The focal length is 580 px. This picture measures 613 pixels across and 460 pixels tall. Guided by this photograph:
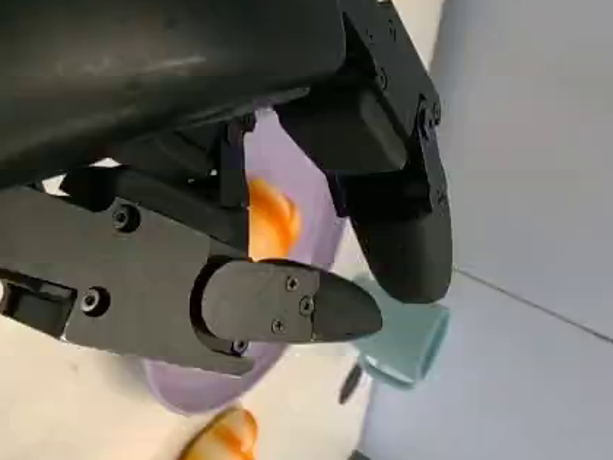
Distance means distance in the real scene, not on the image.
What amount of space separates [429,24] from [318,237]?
0.23 metres

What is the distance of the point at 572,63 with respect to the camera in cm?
47.9

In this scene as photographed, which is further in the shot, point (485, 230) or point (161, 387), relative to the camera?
point (485, 230)

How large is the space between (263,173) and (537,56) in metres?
0.30

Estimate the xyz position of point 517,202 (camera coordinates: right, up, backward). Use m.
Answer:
(0.212, 0.028, -0.565)

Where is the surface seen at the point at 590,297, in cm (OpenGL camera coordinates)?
(28.4, -6.8, -55.5)

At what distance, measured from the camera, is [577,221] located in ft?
1.75

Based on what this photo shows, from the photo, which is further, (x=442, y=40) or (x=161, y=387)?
(x=442, y=40)

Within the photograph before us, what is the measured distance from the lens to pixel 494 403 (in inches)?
27.12

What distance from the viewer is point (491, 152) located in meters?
0.56

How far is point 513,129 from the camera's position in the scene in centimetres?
53.7

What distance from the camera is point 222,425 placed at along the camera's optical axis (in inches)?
16.72

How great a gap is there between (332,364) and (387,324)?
10.9 cm

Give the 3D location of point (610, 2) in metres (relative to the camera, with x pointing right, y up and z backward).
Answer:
(0.248, 0.187, -0.444)

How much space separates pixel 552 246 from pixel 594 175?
0.286ft

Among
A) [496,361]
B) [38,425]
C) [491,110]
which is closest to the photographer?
[38,425]

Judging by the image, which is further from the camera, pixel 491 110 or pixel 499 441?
pixel 499 441

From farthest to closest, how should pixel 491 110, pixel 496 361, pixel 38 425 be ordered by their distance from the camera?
1. pixel 496 361
2. pixel 491 110
3. pixel 38 425

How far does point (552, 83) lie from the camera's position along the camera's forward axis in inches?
19.57

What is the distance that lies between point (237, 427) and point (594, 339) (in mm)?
377

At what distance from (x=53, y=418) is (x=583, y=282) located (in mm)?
481

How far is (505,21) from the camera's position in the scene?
19.73 inches

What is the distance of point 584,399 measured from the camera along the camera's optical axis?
0.60 meters
